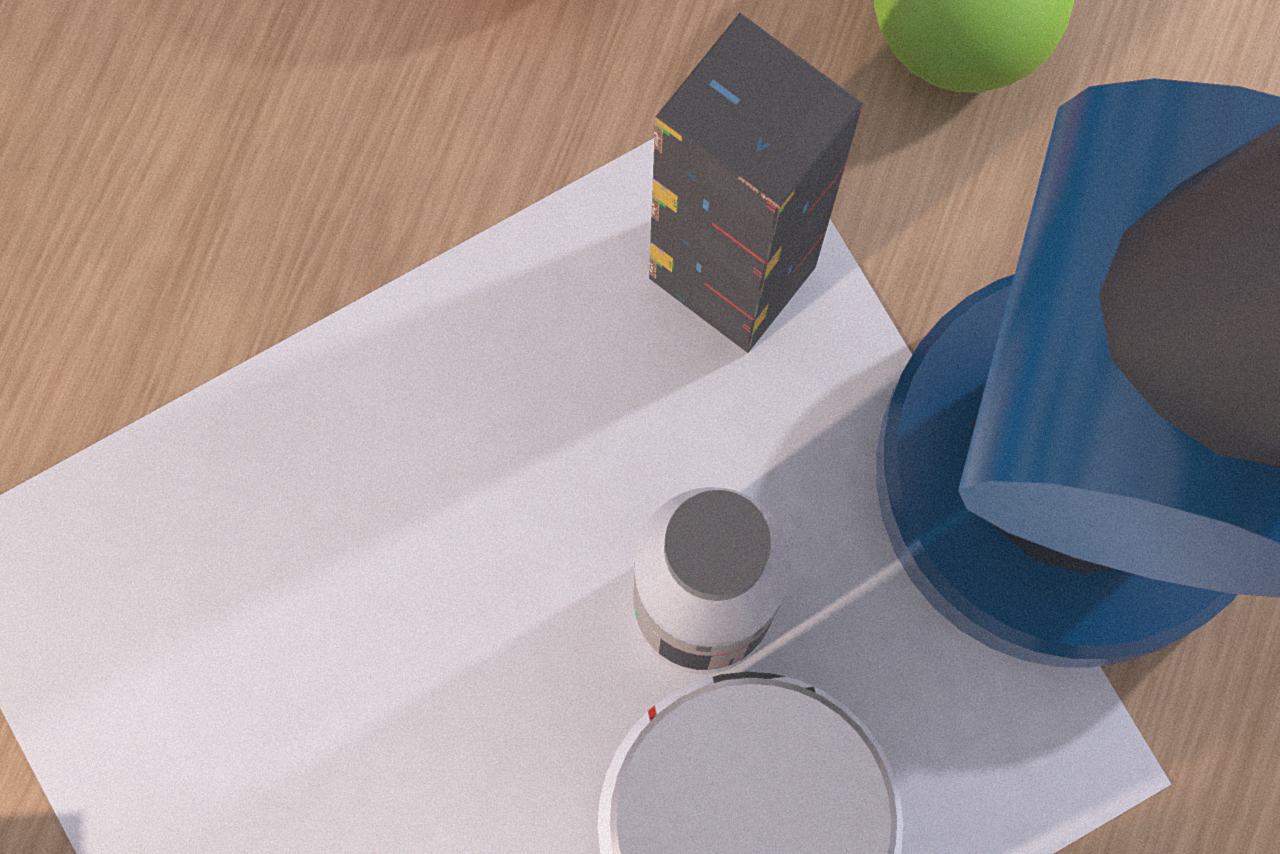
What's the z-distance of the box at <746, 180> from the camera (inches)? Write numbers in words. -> twenty-eight inches
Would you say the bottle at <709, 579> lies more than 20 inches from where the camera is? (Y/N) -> Y
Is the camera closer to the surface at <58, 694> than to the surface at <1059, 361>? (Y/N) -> N
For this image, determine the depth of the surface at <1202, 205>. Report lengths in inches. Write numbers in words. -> twenty-four inches
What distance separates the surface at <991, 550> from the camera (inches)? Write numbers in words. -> thirty-three inches
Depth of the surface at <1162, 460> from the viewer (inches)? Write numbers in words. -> twenty-five inches
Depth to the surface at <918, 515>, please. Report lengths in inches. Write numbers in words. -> thirty-three inches
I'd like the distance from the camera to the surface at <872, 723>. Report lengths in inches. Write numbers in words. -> thirty-four inches
